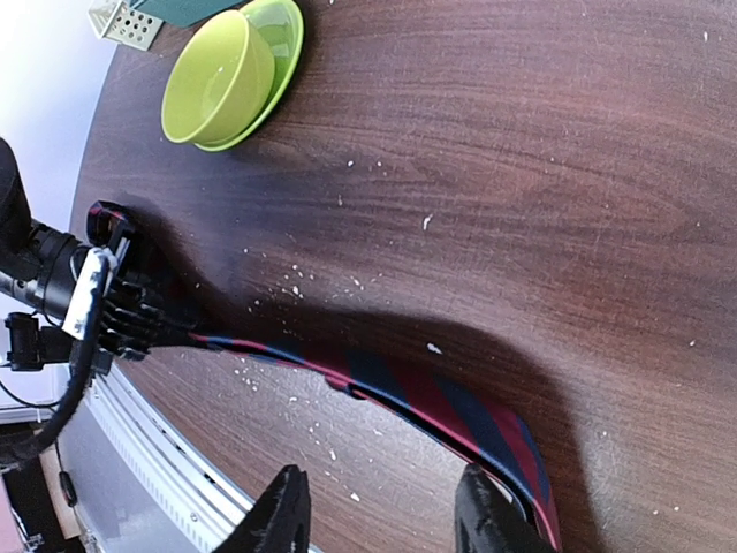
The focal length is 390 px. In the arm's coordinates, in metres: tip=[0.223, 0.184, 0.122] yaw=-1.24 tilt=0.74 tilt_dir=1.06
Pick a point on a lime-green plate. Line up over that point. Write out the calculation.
Lime-green plate: pixel (278, 20)
Spot straight below the gripper: (483, 409)
Offset right in the image ≈ -0.142 m
Offset up in the image ≈ 0.285 m
Image right, in the arm's axes = (cos(yaw), sin(yaw)) = (cos(-1.24), sin(-1.24)) = (0.325, -0.946)
Image up, in the arm's axes = (-sin(yaw), cos(yaw)) = (0.946, 0.325)
Move = offset right · image right + offset up · image up = -0.142 · (0.325, -0.946) + 0.285 · (0.946, 0.325) = (0.223, 0.227) m
New position = tip + move = (0.223, 0.184) + (0.223, 0.227) = (0.446, 0.411) m
Length of the move = √(0.223² + 0.227²) = 0.318 m
Lined up before the move (within 0.02 m)? 0.318 ≥ 0.02, so no
